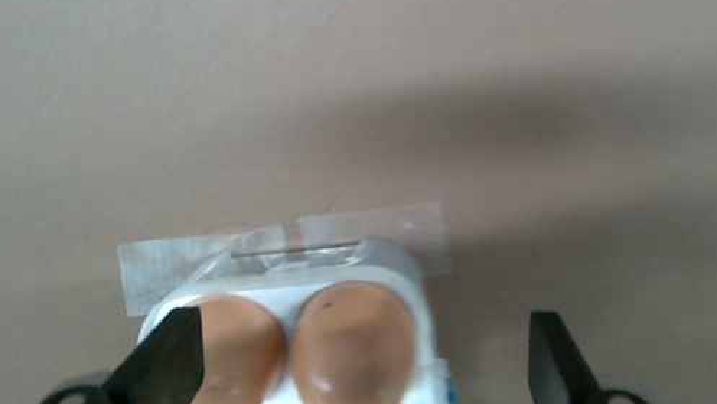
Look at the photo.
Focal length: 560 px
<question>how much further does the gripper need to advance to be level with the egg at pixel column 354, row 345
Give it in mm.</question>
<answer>8</answer>
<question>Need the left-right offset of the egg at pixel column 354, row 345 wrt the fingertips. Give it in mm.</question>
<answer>6 left</answer>
